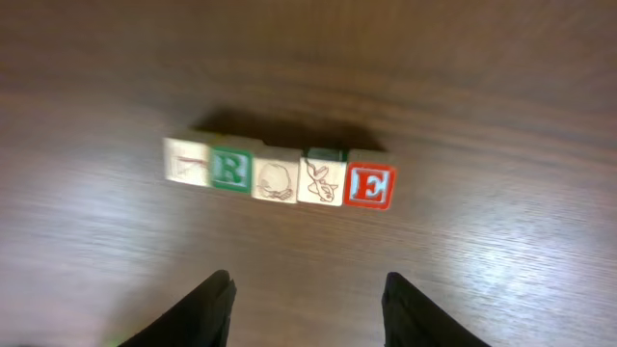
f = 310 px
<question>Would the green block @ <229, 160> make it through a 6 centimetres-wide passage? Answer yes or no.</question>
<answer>yes</answer>
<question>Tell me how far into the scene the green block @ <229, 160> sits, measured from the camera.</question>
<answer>8.2 inches</answer>
